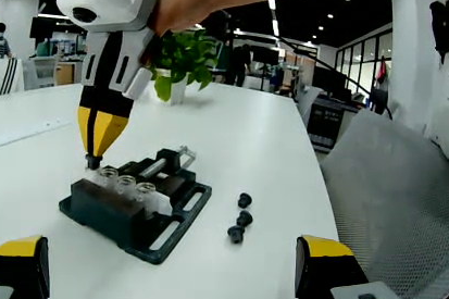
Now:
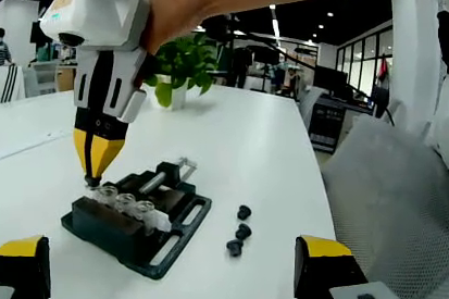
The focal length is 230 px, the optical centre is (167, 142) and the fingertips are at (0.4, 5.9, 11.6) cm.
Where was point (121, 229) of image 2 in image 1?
[121, 211]
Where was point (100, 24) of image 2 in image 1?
[113, 0]
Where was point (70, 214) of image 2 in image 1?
[68, 198]
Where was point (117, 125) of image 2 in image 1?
[122, 101]
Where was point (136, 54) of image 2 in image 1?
[144, 33]
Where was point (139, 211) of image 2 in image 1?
[140, 192]
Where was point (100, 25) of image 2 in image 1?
[112, 1]
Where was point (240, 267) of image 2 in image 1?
[241, 254]
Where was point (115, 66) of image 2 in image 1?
[123, 45]
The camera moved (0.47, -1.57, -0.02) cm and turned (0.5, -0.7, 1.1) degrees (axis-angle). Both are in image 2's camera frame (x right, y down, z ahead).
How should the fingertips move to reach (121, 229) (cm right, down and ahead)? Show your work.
In image 1: (121, 211)
Lens distortion: too large to triangulate
Estimated depth ≈ 19.0 cm
Right of the camera ≈ -4.1 cm
Down from the camera ≈ 7.7 cm
From the fingertips = (right, down, depth) - fingertips = (-4.1, 7.7, 19.0) - (0.4, 5.9, 11.6) = (-4.5, 1.8, 7.4) cm
Between the fingers? no
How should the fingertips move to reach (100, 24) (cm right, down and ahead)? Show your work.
In image 1: (113, 0)
Lens distortion: too large to triangulate
Estimated depth ≈ 14.7 cm
Right of the camera ≈ -4.9 cm
Down from the camera ≈ -8.6 cm
From the fingertips = (right, down, depth) - fingertips = (-4.9, -8.6, 14.7) - (0.4, 5.9, 11.6) = (-5.3, -14.5, 3.1) cm
Between the fingers? no
